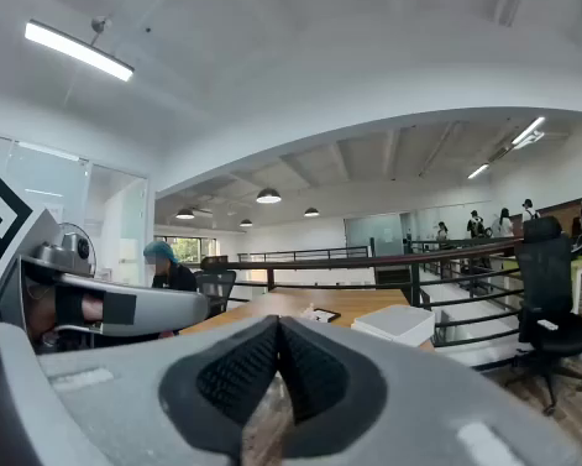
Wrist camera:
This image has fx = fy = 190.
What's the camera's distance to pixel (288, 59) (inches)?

Approx. 67.2 in.

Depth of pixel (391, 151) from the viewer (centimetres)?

Approx. 404.8 cm.

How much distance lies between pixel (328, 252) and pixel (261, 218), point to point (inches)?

Approx. 99.8 in.

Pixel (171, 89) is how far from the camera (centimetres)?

Approx. 180.4 cm.

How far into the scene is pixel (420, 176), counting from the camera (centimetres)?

Approx. 498.3 cm.

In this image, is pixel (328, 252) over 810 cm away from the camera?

No.

